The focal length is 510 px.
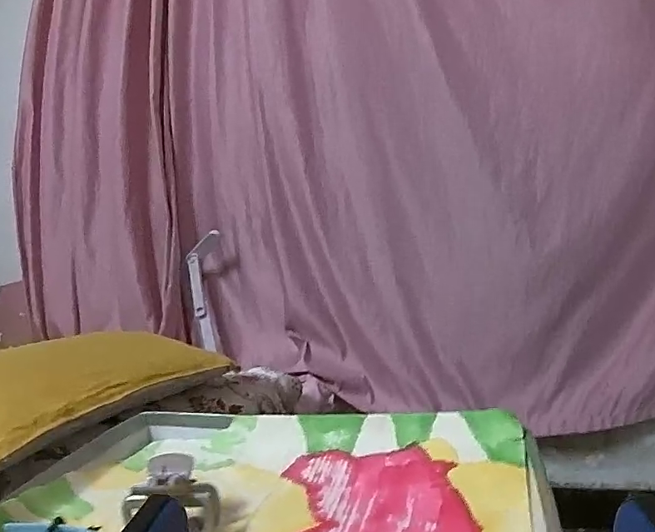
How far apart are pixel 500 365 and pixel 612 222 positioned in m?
0.456

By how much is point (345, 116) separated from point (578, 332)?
796 millimetres

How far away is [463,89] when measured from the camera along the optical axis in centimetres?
114.3

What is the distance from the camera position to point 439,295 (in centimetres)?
125.8

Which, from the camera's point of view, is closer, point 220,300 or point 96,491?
point 96,491

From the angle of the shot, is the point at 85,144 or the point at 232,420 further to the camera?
the point at 85,144

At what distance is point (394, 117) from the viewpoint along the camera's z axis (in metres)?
1.233

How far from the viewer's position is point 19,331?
2029 millimetres

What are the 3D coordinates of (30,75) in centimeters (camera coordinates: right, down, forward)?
(-117.0, -78.7, 166.4)

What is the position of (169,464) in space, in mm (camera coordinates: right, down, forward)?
(-105, 122, 301)

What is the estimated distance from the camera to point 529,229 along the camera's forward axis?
1.129m

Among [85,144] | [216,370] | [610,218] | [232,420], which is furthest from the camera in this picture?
[85,144]

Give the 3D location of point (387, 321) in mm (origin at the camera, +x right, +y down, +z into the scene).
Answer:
(157, 146, 1330)

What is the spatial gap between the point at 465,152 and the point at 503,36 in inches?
12.32

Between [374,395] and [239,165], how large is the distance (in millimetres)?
762

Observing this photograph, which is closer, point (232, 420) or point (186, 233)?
point (232, 420)

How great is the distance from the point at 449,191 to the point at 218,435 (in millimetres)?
932

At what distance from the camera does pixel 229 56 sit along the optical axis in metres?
1.429

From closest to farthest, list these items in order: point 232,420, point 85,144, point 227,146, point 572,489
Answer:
point 232,420 < point 572,489 < point 227,146 < point 85,144

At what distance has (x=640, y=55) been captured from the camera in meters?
0.979

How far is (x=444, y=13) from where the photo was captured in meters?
1.139

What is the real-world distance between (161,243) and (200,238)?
0.142m

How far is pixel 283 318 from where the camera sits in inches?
57.52
